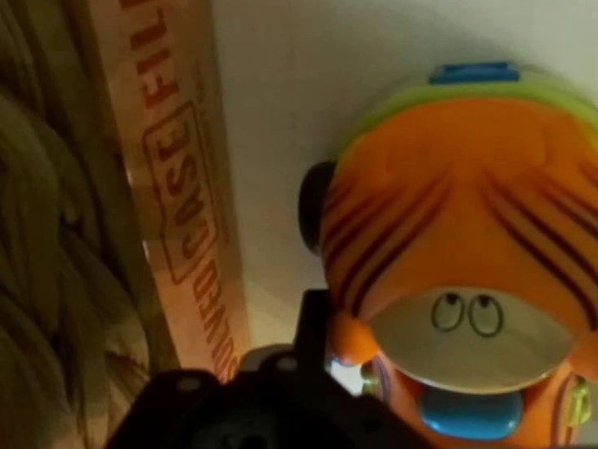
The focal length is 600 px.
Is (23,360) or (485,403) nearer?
(23,360)

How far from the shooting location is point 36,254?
114 mm

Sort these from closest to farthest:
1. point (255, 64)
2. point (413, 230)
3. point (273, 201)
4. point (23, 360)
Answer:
point (23, 360) < point (413, 230) < point (255, 64) < point (273, 201)

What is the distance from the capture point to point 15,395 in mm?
107

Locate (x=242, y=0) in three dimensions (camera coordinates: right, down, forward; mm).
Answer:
(-16, -64, 173)

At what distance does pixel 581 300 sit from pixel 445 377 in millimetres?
35

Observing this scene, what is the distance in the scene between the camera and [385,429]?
91 mm

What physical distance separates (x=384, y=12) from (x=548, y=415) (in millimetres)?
117

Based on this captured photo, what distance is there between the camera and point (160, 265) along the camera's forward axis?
0.546ft

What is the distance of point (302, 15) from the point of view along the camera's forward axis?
0.170 metres

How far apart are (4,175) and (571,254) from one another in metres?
0.113

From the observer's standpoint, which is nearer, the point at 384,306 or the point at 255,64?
the point at 384,306

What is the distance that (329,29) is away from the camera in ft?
0.555

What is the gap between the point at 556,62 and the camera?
6.02 inches

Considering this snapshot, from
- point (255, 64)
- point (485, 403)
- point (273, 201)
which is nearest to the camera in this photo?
point (485, 403)

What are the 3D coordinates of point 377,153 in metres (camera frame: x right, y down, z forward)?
(0.019, -0.017, 0.142)

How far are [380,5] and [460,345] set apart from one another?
3.67 inches

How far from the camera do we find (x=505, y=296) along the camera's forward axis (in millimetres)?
127

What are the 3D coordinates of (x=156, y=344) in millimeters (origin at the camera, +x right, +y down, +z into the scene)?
(-35, 30, 151)

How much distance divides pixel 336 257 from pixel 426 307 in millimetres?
25

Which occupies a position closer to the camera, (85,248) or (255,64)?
(85,248)

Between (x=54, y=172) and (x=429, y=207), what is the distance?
77mm

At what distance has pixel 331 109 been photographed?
18.0cm
